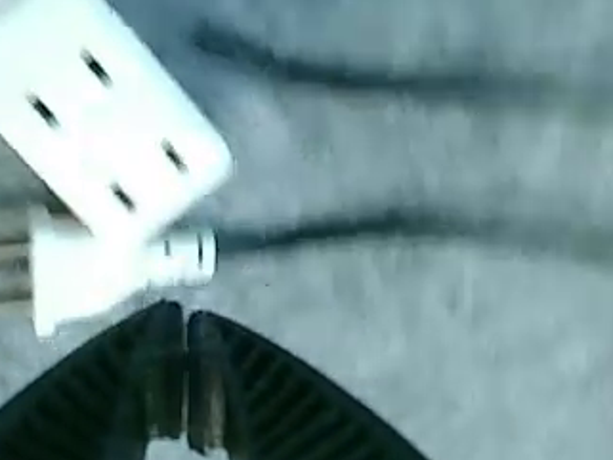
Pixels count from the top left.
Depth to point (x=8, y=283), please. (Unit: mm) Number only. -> 191
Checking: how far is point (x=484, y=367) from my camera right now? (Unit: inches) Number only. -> 10.2
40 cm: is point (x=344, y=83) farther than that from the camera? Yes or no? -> No
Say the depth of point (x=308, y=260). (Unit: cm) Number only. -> 22.2
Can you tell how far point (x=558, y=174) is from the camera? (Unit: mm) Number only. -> 247
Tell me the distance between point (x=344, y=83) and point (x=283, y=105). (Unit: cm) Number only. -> 1.7
